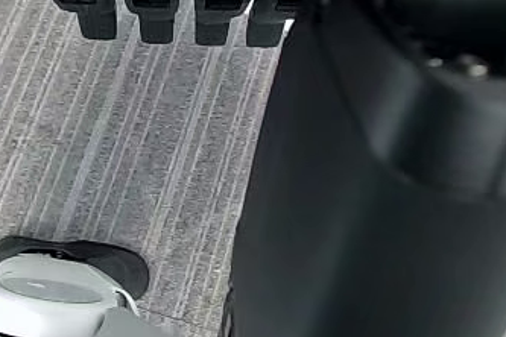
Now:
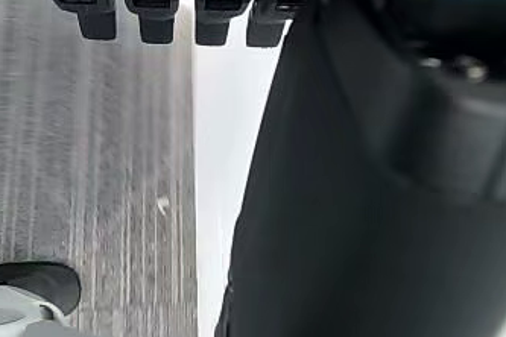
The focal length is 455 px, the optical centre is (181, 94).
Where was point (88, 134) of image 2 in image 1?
[191, 144]
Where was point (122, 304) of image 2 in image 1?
[175, 313]
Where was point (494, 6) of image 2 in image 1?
on the gripper
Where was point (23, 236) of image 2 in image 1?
[108, 218]
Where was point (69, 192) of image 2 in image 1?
[158, 192]
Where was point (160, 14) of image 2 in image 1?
on the gripper
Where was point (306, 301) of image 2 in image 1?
on the gripper
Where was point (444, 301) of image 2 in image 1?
on the gripper
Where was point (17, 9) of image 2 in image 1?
hidden
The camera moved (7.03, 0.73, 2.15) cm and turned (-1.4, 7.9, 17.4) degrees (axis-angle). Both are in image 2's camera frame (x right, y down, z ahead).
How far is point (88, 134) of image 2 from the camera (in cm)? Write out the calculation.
Same point in image 1: (191, 144)
Lens distortion: small
With the camera's turn undone = (191, 144) rotated by (1.4, -7.9, -17.4) degrees = (142, 137)
Parallax in x = 142 − 88 = 54 px
Pixels from centre = 142 − 181 = -39 px
Depth = (focal length × move right − pixels from centre × move ahead) / parallax = (455 × 7.03 − (-39) × 2.15) / 54 = (3198.65 − (-83.85)) / 54 = 3282.5 / 54 = 60.8 cm
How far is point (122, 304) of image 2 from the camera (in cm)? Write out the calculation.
Same point in image 1: (175, 313)
Lens distortion: small
With the camera's turn undone = (175, 313) rotated by (1.4, -7.9, -17.4) degrees = (177, 301)
Parallax in x = 177 − 122 = 55 px
Pixels from centre = 177 − 181 = -4 px
Depth = (focal length × move right − pixels from centre × move ahead) / parallax = (455 × 7.03 − (-4) × 2.15) / 55 = (3198.65 − (-8.6)) / 55 = 3207.25 / 55 = 58.3 cm
